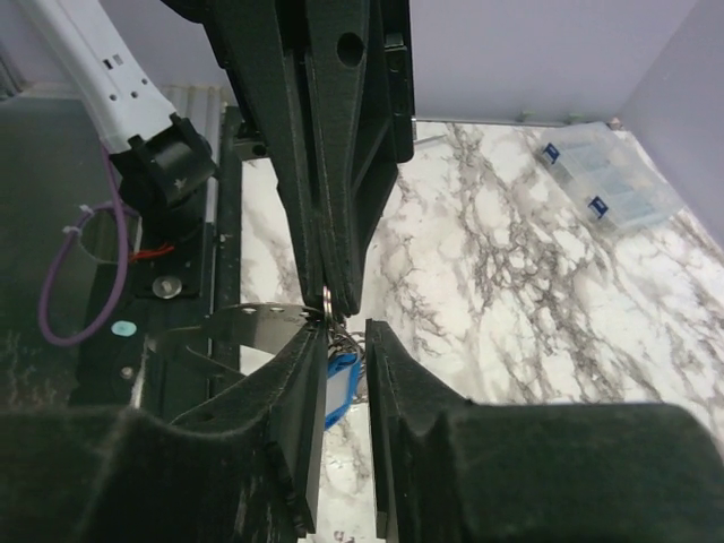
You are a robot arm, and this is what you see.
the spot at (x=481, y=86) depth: 77.1 cm.
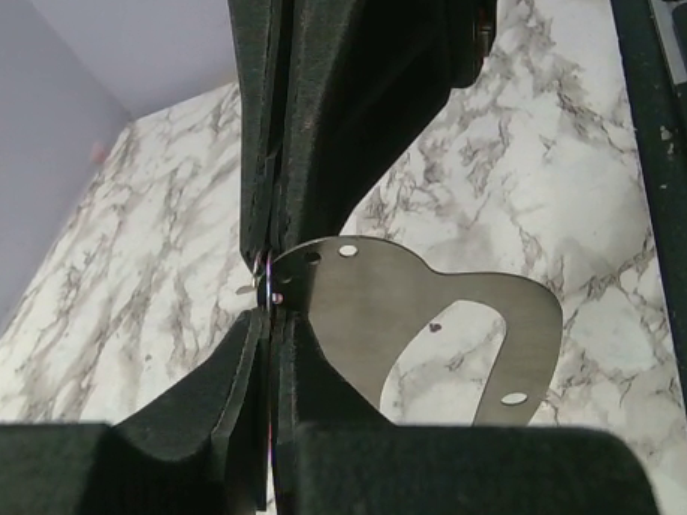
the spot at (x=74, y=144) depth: 85.4 cm.
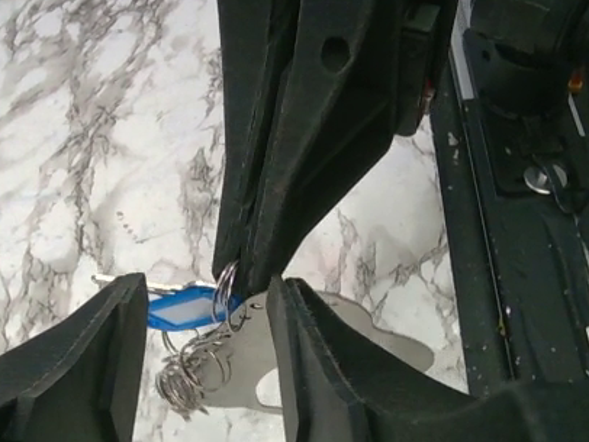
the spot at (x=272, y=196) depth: 16.9 cm.
